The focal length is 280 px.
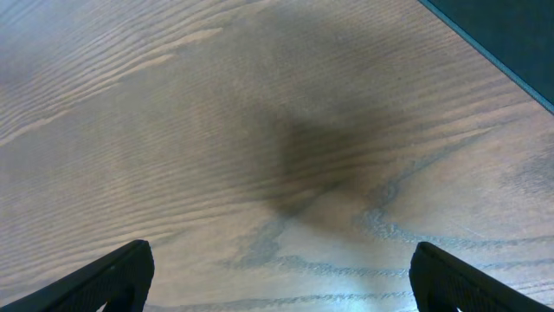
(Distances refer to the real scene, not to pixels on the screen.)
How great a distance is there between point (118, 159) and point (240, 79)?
0.157 m

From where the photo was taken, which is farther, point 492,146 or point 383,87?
point 383,87

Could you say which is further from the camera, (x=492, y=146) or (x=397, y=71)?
(x=397, y=71)

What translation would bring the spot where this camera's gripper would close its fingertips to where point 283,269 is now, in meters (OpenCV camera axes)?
(0.005, 0.056, 0.127)

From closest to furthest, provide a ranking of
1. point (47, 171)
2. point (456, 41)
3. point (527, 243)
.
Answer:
point (527, 243), point (456, 41), point (47, 171)

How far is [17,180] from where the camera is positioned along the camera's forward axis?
0.342m

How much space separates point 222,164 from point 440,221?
0.178 metres

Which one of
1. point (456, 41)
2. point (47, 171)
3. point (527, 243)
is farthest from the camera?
point (47, 171)

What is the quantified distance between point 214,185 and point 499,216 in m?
0.216

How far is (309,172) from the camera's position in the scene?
0.748ft

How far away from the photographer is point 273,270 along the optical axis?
0.735ft

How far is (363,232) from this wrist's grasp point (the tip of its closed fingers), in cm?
13.2

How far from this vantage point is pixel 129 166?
11.40 inches

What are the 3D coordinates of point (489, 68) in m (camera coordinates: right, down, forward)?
(0.151, -0.064, 0.199)

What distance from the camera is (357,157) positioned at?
0.716ft

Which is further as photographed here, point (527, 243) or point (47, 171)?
point (47, 171)

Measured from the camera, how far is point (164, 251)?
25.9 centimetres

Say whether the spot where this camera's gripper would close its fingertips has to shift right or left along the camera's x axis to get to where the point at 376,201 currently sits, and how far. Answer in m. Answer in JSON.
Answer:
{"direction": "right", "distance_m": 0.073}

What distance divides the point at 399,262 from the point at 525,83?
0.492 ft

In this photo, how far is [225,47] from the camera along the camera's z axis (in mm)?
277

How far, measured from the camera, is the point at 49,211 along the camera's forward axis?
316 millimetres

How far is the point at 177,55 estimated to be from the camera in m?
0.295

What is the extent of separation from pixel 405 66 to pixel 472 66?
1.77 inches

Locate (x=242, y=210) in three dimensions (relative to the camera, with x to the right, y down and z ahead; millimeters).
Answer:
(-31, 46, 241)

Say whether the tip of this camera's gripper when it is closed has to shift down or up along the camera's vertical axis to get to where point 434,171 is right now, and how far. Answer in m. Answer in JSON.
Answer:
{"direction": "up", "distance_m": 0.023}

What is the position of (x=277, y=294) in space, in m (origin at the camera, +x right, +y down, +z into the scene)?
(-0.001, 0.108, 0.220)

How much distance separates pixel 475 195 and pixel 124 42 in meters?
0.377
